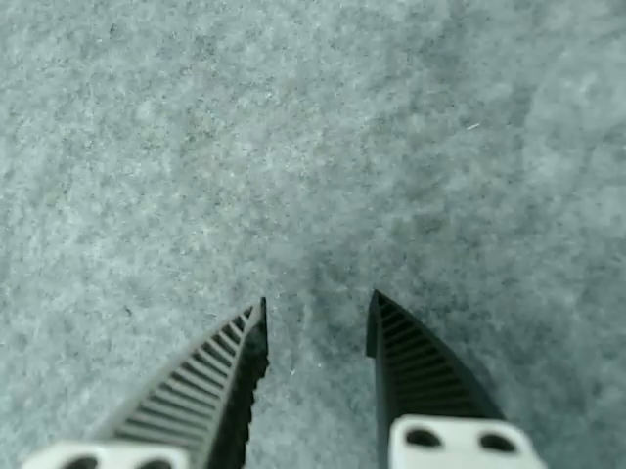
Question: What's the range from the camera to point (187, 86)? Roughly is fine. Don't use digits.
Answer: nineteen centimetres

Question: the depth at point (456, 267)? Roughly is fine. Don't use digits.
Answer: fourteen centimetres

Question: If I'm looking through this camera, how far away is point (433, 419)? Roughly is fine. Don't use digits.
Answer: eight centimetres

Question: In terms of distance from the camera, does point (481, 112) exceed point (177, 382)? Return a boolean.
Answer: true

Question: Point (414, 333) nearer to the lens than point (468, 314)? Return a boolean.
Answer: true

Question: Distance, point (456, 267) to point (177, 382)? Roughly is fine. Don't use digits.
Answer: nine centimetres

